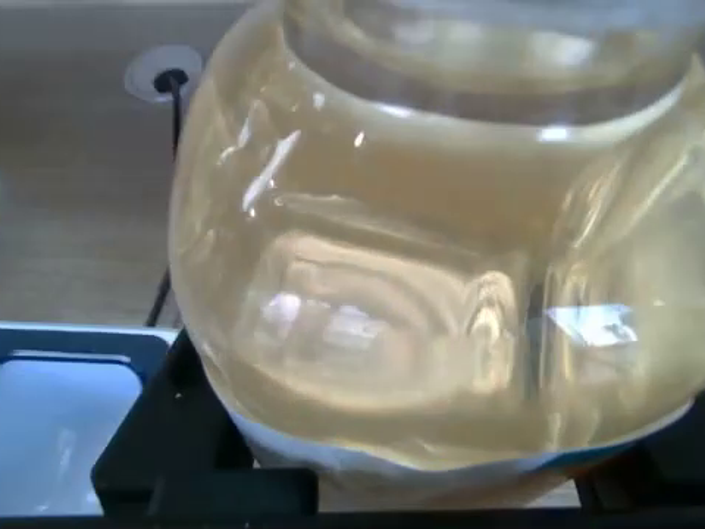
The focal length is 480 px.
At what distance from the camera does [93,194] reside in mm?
302

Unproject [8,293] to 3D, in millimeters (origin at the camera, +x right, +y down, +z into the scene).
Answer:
(-195, 16, 269)

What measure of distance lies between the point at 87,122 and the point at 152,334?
225mm

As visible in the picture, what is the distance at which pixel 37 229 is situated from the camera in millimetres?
289

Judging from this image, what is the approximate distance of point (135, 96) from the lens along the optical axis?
345mm

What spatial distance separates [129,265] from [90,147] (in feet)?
0.337

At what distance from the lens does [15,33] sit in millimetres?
378

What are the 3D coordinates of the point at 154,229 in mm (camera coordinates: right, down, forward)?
(-119, -21, 288)

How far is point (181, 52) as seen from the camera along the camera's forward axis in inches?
14.44

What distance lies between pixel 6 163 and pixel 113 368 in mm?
223

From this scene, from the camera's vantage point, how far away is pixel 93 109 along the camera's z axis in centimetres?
33.9

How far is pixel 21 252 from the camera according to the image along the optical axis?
282 mm

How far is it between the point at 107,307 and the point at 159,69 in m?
0.194

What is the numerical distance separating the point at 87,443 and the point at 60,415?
0.015 metres

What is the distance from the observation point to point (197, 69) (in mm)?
357

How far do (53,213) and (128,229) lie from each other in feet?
0.169

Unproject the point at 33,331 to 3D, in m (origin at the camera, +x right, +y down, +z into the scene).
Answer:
(-0.124, 0.026, 0.184)

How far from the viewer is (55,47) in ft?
1.218
